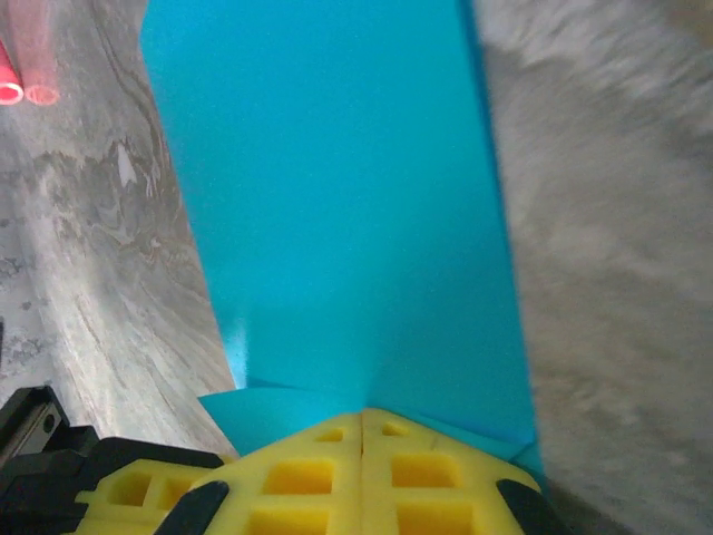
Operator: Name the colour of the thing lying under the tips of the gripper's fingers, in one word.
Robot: Blue
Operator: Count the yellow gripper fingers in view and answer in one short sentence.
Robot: There are two yellow gripper fingers.
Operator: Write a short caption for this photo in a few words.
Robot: Robot gripper folding a sheet
Operator: Estimate the distance that separates the surface at [354, 433] and the surface at [58, 409]. Tell me briefly.
Robot: 135 mm
Operator: By how much does the camera's distance to the surface at [93, 400] exceed its distance to the surface at [294, 477]? Tell me briefly.
Robot: Roughly 335 mm.
